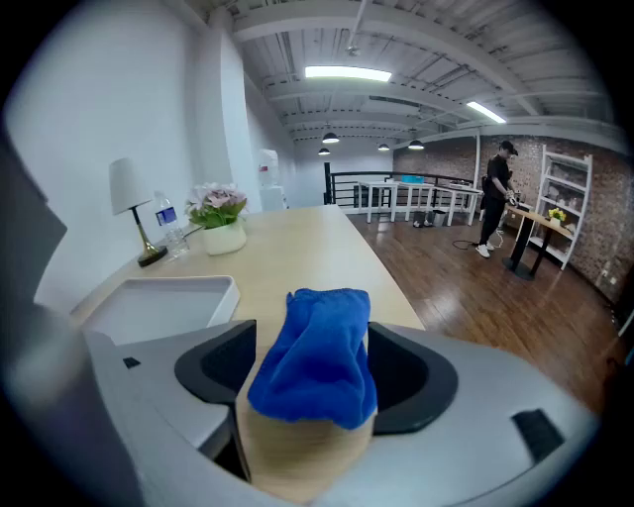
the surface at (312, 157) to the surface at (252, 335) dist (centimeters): 605.9
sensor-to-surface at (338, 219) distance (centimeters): 55.5
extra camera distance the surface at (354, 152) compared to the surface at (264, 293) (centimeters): 478.1
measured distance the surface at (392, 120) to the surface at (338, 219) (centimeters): 539.9
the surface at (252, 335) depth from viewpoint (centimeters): 7.7
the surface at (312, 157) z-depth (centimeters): 501.4
